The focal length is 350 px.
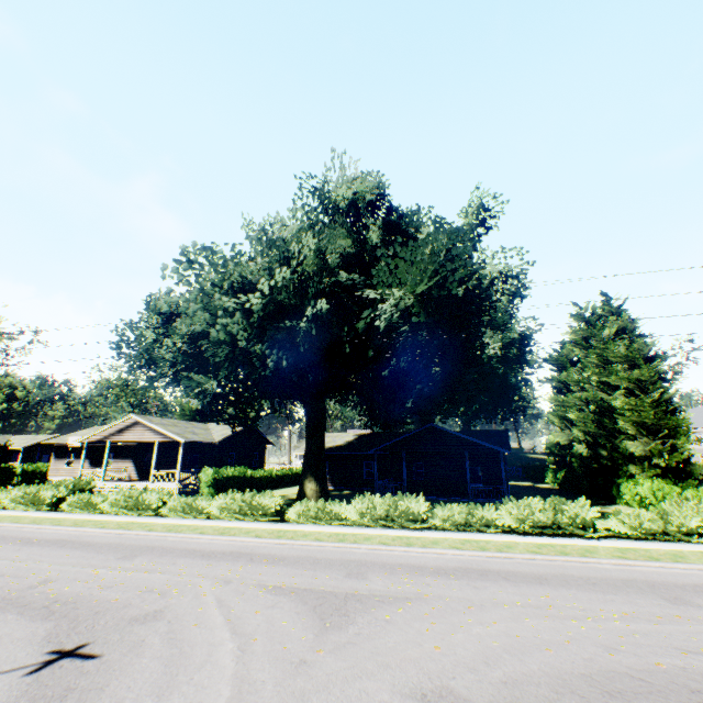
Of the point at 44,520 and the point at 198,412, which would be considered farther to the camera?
the point at 198,412

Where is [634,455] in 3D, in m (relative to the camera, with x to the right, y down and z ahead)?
(19.95, 7.32, 24.80)

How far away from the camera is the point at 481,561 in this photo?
11.6 metres

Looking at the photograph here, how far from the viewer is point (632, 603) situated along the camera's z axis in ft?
27.3

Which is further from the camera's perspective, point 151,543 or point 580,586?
point 151,543

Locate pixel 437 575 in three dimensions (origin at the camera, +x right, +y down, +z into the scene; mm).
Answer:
(2528, 6553, 10305)

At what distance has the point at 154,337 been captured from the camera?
24172 mm

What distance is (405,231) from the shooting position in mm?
22859

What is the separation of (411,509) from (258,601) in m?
9.60

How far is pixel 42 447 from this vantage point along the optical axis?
63.2 metres

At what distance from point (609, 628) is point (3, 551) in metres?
18.7

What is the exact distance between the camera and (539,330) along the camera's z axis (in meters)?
41.4

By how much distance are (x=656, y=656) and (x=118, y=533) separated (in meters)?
18.7

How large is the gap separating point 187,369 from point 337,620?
18273 millimetres

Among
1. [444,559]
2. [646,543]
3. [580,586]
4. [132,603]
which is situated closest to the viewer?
[132,603]

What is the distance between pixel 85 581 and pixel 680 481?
31693 mm

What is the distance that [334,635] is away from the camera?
22.4ft

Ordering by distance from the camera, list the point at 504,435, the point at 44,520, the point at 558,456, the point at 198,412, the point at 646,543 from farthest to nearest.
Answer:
the point at 198,412 > the point at 558,456 > the point at 504,435 > the point at 44,520 > the point at 646,543

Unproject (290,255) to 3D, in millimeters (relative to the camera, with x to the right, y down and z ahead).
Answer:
(-3382, -5332, 19500)

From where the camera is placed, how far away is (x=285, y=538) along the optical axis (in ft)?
46.8

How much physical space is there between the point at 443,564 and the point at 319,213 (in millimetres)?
23930

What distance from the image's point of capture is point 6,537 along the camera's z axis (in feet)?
48.8

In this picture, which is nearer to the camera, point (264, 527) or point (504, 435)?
point (264, 527)
